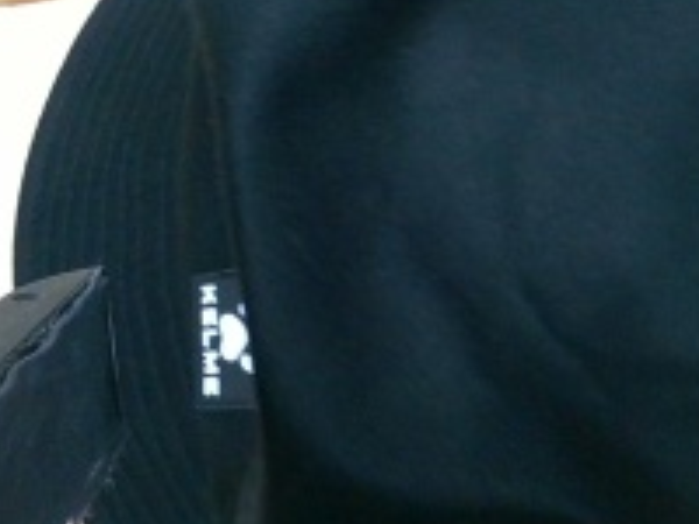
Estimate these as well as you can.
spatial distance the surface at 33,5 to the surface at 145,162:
7.0 cm
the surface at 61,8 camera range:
25.1 cm
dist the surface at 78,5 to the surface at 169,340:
11.7 cm
